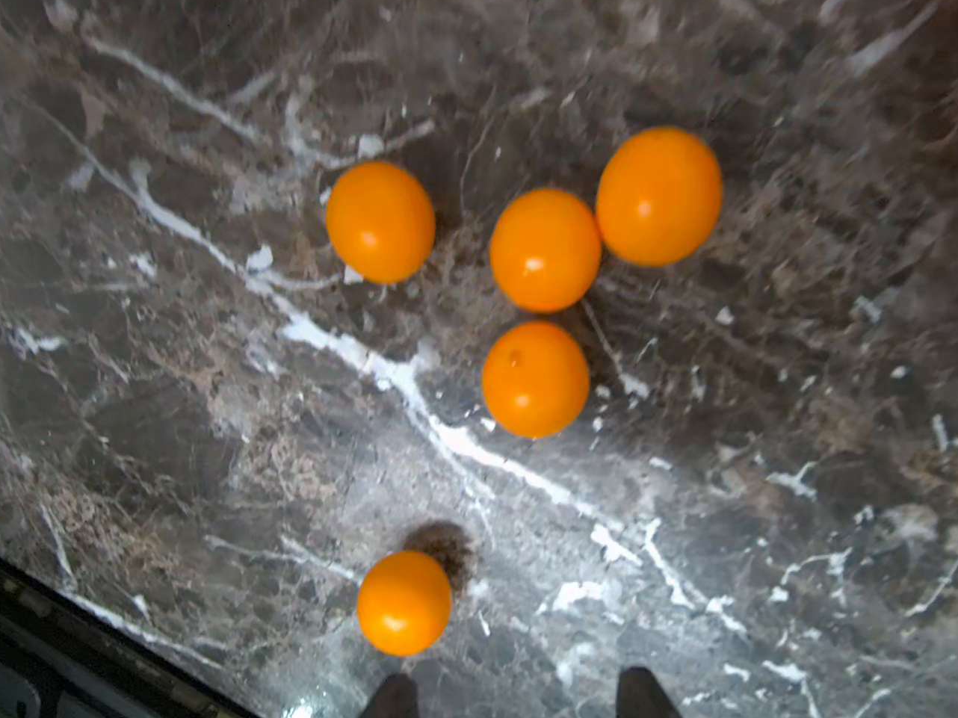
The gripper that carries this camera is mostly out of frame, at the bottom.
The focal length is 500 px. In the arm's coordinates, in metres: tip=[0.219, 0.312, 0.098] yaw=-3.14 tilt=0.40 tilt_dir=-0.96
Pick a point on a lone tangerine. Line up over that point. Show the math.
Lone tangerine: pixel (403, 601)
Going straight down, the gripper lands at: (577, 530)
Error right in the image: about -0.054 m
Error up in the image: about -0.019 m
Image right, in the arm's axes = (cos(yaw), sin(yaw)) = (cos(-3.14), sin(-3.14)) = (-1.000, -0.002)
Image up, in the arm's axes = (-sin(yaw), cos(yaw)) = (0.002, -1.000)
Move = error right * image right + error up * image up = -0.054 * (-1.000, -0.002) + (-0.019) * (0.002, -1.000) = (0.054, 0.019) m
New position = tip + move = (0.219, 0.312) + (0.054, 0.019) = (0.273, 0.331) m
Distance to move = sqrt(0.054^2 + 0.019^2) = 0.057 m
Lined up before the move (within 0.02 m)? 0.057 >= 0.02, so no
